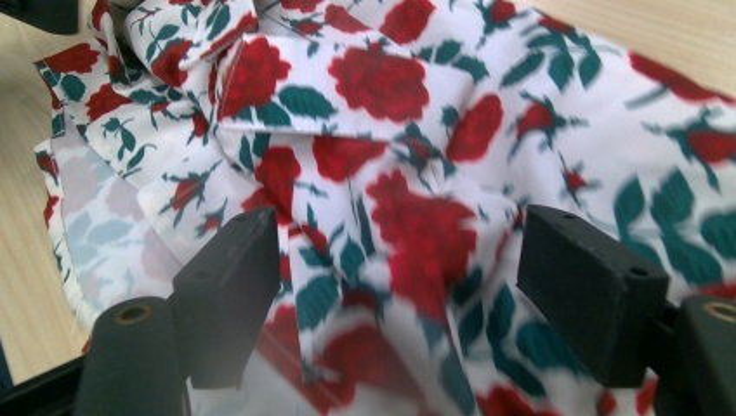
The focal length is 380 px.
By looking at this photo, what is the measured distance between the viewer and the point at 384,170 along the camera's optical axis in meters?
0.12

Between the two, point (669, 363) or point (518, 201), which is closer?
point (669, 363)

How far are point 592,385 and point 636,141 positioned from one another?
0.08 meters

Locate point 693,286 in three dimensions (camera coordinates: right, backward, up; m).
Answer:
(0.087, -0.099, -0.021)

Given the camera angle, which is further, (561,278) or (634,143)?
(634,143)

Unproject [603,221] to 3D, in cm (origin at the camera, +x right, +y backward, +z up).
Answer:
(6.7, -10.6, -0.4)

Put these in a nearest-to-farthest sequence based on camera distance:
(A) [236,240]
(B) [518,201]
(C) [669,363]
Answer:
(C) [669,363] < (A) [236,240] < (B) [518,201]

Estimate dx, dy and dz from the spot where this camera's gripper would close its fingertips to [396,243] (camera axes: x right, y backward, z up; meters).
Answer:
(0.000, -0.002, -0.005)

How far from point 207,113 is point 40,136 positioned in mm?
121

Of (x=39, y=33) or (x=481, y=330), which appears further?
(x=39, y=33)

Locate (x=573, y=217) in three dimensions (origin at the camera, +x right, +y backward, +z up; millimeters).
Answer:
(47, -86, -2)

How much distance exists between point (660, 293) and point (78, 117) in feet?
0.90

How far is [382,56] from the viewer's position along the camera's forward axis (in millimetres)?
152

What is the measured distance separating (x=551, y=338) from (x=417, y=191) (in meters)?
0.05

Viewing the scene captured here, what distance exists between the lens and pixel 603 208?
10.9cm

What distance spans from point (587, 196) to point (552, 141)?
0.03 m

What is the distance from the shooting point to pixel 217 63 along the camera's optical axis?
17.6cm

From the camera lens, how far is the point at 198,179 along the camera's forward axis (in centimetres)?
17.6

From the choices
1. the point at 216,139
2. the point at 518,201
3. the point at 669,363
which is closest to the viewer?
the point at 669,363

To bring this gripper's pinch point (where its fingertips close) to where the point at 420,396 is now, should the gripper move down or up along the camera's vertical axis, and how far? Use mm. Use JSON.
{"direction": "down", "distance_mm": 41}

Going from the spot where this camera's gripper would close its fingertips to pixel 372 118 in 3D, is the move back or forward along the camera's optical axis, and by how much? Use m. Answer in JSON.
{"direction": "forward", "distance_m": 0.031}

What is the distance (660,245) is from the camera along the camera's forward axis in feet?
0.36

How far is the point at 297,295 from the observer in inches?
5.35

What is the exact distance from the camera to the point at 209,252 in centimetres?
7.7

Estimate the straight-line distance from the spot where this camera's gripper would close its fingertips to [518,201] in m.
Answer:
0.04

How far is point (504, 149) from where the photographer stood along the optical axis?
14.3 centimetres

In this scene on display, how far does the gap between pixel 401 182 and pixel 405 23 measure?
3.97 inches
